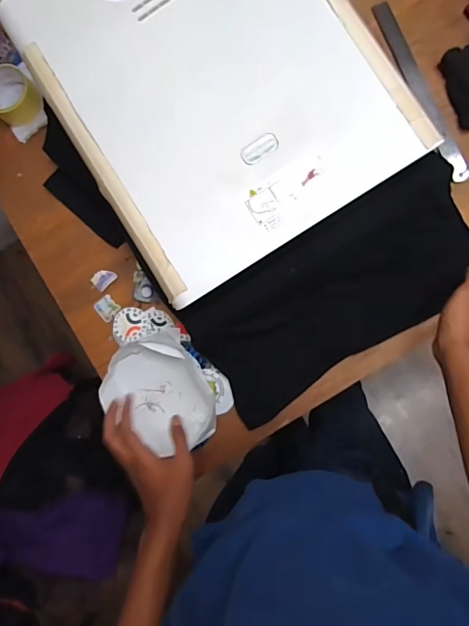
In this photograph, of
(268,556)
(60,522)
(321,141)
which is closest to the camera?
(268,556)

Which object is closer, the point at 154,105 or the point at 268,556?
the point at 268,556

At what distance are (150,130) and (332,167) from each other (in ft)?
0.81

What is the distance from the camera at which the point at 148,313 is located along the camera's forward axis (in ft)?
2.34

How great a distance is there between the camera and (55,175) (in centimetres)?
71.9

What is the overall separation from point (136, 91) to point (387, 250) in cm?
44.8

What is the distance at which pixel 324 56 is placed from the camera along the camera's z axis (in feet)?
1.69

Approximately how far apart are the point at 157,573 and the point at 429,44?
86.2 cm

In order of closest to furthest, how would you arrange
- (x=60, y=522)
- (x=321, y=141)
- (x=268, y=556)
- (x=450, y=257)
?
1. (x=268, y=556)
2. (x=321, y=141)
3. (x=450, y=257)
4. (x=60, y=522)

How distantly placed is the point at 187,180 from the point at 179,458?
0.37m

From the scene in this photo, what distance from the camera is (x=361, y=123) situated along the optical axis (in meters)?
0.52

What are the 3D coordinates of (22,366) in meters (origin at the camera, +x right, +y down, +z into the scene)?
(-0.855, 0.216, 1.644)

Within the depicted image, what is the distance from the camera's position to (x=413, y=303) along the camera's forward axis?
676 millimetres

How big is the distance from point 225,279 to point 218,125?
7.96 inches

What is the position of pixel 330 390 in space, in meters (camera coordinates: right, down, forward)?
(0.155, 0.127, 0.682)

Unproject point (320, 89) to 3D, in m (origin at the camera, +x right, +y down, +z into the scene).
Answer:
(0.108, -0.282, 0.519)

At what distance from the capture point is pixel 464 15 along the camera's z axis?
26.51 inches

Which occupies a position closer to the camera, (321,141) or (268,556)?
(268,556)

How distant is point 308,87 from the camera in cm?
52.0

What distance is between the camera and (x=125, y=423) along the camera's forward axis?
524 millimetres

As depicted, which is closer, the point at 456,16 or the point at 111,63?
the point at 111,63

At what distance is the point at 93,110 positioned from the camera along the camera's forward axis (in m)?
0.55

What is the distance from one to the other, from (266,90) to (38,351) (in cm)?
137.3
